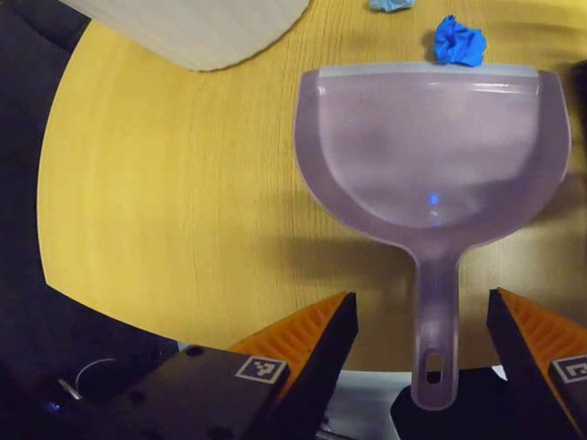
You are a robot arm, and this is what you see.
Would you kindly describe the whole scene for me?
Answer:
A translucent, pinkish-purple dustpan lies on a yellow wood-grain tabletop, with a crumpled bright blue scrap by its front edge and a paler blue one nearby. Part of a whitish object shows at the top left, and dark areas surround the table's edge. Two orange and black gripper fingers with printed markers reach in from the bottom of the view.
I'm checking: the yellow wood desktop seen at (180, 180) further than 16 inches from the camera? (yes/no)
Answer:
no
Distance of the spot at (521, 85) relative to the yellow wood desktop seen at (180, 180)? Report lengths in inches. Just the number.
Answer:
10.6
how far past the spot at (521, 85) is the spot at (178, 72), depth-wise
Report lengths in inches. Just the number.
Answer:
4.6
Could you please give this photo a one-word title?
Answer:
Cleanup
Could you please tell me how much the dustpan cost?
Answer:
I'm sorry, but the photo can't show what the dustpan cost.
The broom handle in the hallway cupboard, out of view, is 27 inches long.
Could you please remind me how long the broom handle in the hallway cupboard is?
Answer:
The broom handle in the hallway cupboard is 27 inches long, according to the note given.
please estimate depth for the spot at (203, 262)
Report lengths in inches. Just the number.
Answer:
9.8
